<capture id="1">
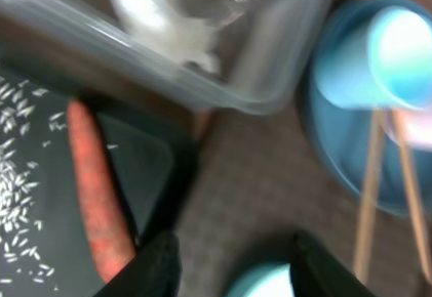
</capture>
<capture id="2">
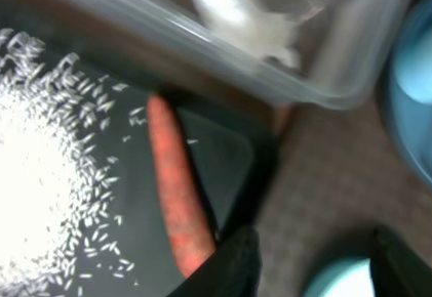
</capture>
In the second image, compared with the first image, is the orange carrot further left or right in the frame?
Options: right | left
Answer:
right
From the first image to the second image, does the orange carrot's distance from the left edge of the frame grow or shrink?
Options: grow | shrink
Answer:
grow
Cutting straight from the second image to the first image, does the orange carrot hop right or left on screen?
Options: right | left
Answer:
left
